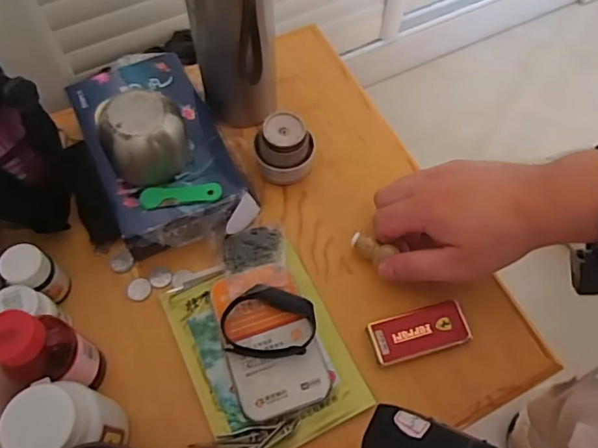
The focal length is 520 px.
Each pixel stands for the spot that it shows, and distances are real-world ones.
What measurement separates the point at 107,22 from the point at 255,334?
1.862ft

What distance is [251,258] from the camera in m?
0.410

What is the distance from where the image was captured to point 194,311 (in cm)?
40.7

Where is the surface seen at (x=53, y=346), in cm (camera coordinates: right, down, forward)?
(-15.4, 7.7, 32.9)

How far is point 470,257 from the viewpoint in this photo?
1.199ft

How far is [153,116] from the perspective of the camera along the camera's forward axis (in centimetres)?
37.8

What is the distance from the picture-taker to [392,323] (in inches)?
15.67

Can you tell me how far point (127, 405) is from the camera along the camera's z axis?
1.214 feet

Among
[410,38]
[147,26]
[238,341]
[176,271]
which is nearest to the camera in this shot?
[238,341]

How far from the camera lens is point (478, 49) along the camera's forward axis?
1229 mm

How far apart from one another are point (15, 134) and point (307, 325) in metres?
0.245

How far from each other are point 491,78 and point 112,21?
34.11 inches

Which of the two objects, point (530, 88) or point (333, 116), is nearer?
point (333, 116)

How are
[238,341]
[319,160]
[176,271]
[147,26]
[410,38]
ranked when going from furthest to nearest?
[410,38] → [147,26] → [319,160] → [176,271] → [238,341]

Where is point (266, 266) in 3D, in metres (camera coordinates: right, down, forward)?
(-0.025, 0.033, 0.402)

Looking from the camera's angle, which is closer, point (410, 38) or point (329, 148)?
point (329, 148)

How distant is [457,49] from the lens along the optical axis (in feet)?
3.988

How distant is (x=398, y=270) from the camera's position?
400mm

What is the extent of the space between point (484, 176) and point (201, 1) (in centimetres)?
24.0

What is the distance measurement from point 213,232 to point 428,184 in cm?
17.2

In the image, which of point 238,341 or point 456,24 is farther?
point 456,24

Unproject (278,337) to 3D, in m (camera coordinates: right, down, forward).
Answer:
(-0.015, 0.083, 0.381)

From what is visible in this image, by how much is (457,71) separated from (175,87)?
36.51 inches
